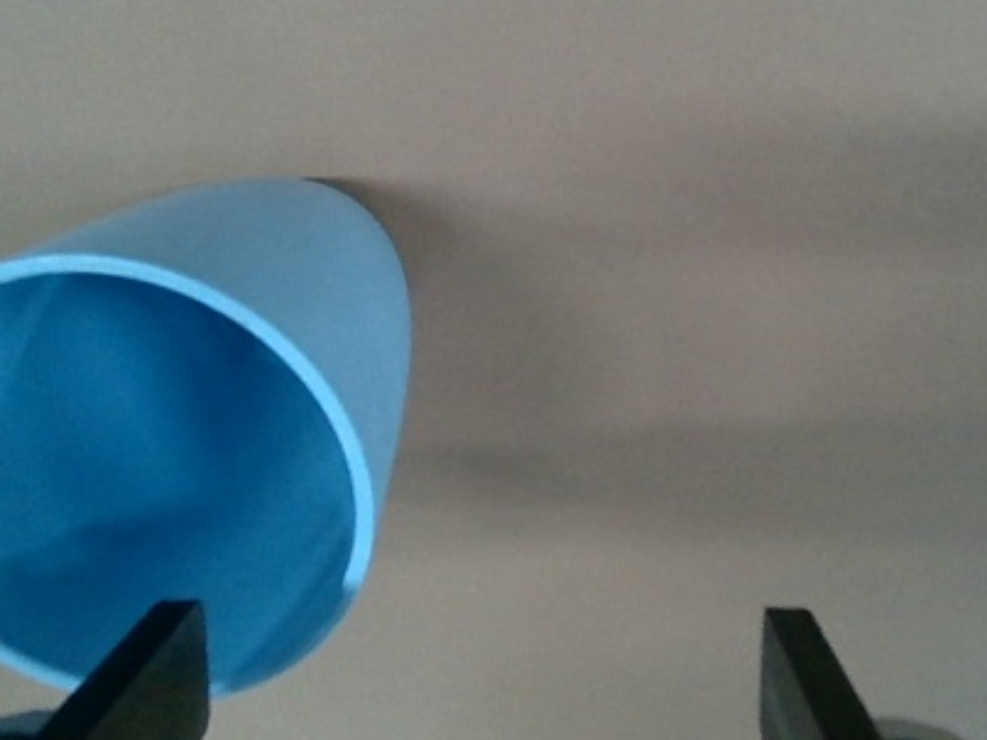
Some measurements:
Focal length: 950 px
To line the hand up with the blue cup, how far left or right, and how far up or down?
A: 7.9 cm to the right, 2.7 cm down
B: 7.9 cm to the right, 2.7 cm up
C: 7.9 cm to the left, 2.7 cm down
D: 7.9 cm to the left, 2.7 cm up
D
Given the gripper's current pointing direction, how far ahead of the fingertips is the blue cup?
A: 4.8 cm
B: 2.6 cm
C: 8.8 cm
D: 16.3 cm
A
